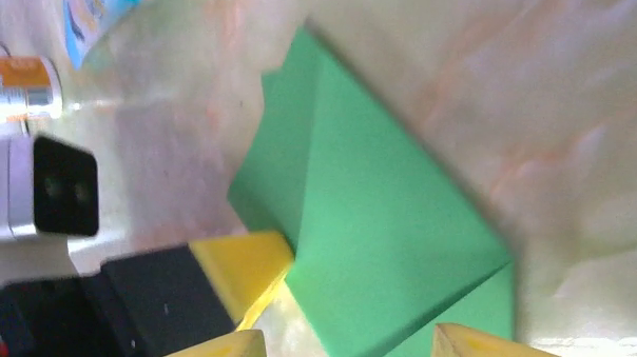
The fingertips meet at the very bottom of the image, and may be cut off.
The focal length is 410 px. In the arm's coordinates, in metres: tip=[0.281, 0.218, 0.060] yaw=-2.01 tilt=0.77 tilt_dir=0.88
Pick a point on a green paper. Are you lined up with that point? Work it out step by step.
Green paper: pixel (392, 242)
Where the gripper would land, going straight down: (452, 272)
Offset right in the image ≈ -0.022 m
Offset up in the image ≈ 0.004 m
Image right, in the arm's axes = (cos(yaw), sin(yaw)) = (cos(-2.01), sin(-2.01)) = (-0.425, -0.905)
Image up, in the arm's axes = (-sin(yaw), cos(yaw)) = (0.905, -0.425)
Move = offset right * image right + offset up * image up = -0.022 * (-0.425, -0.905) + 0.004 * (0.905, -0.425) = (0.013, 0.018) m
New position = tip + move = (0.281, 0.218) + (0.013, 0.018) = (0.294, 0.236) m
Distance to move = sqrt(0.013^2 + 0.018^2) = 0.022 m
Lined up (within 0.02 m)? 0.022 >= 0.02, so no
